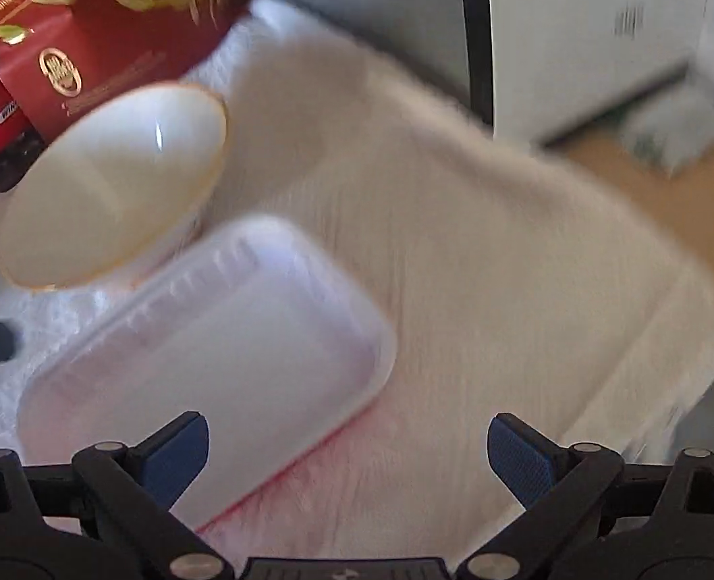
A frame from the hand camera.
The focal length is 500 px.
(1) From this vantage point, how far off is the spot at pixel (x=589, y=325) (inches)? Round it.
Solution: about 9in
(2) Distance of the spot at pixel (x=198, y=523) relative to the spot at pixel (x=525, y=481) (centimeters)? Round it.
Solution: about 16cm
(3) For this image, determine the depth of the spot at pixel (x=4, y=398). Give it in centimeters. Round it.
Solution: about 26cm
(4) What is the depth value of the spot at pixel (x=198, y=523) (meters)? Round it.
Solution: about 0.21m
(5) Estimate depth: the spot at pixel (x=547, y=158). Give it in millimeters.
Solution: about 266mm
